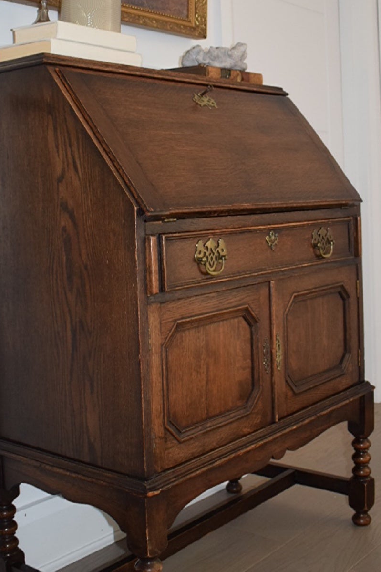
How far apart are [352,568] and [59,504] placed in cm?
77

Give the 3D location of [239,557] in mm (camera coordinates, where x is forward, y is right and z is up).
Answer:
(2153, 130, -720)

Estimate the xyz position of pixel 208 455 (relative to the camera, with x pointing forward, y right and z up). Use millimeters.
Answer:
(1674, 38, -353)

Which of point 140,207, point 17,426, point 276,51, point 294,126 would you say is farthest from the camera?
point 276,51

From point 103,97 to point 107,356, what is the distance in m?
0.53

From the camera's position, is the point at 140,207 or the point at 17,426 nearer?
the point at 140,207

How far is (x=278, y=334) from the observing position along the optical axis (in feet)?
6.08

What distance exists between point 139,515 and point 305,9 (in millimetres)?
2526

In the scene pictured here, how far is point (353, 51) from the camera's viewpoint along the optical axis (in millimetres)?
3549

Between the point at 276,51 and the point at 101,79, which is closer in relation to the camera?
the point at 101,79

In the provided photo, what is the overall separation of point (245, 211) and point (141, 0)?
35.6 inches

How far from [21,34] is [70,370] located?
0.76 meters

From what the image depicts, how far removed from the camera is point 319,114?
347 cm

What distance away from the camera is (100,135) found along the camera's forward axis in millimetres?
1497

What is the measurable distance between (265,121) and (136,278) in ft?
2.49

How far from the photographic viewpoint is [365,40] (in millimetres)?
3508

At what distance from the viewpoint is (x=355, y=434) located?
2264mm

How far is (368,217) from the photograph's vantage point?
3572mm

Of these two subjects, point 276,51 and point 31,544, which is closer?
point 31,544

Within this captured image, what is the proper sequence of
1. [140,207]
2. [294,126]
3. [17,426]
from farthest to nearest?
[294,126] → [17,426] → [140,207]

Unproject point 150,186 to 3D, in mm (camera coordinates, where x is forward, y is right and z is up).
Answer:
(1508, -77, 194)

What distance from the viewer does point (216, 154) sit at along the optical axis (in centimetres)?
176

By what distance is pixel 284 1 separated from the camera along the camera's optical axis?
3.20 meters
